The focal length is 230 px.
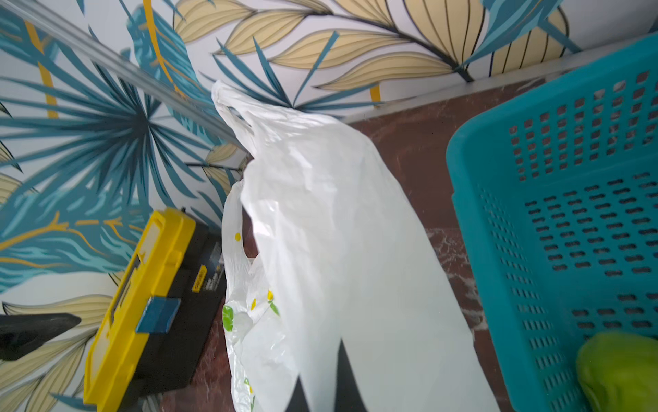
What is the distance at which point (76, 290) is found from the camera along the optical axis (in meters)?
0.534

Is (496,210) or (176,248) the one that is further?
(176,248)

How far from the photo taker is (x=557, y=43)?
0.284m

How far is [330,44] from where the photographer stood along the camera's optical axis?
1.224ft

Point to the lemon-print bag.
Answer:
(330, 231)

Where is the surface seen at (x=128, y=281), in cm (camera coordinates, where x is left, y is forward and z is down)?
(42.7, 50.4, 16.0)

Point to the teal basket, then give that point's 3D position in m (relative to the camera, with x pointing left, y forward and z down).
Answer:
(533, 214), at (-0.221, 0.242, 0.011)

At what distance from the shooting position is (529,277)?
206 millimetres

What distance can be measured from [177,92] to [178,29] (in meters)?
0.245

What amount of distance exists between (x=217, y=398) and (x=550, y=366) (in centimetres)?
54.2

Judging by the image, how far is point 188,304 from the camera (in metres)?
0.501

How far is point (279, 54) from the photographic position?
42.1 cm

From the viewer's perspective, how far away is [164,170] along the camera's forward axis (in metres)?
0.652

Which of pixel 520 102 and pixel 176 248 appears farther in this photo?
pixel 176 248

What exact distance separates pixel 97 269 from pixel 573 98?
86.3 cm

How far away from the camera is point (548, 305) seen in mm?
209

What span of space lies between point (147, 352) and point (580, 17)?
2.661ft

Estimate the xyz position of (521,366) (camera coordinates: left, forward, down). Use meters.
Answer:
(-0.122, 0.142, 0.094)

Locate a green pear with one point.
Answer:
[619,370]

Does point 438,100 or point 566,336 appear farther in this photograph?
point 438,100
